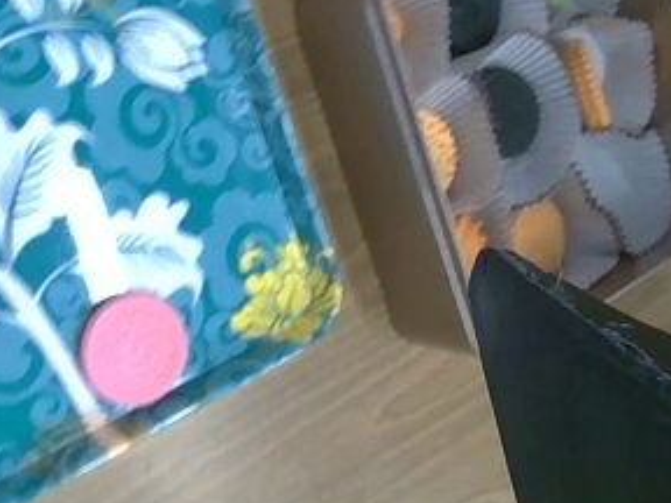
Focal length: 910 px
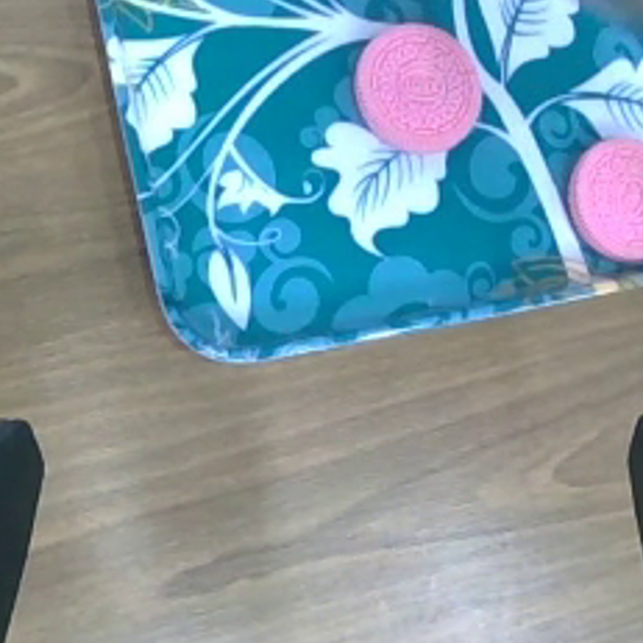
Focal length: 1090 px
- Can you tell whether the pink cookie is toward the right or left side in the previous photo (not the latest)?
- left
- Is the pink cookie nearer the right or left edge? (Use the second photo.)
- right
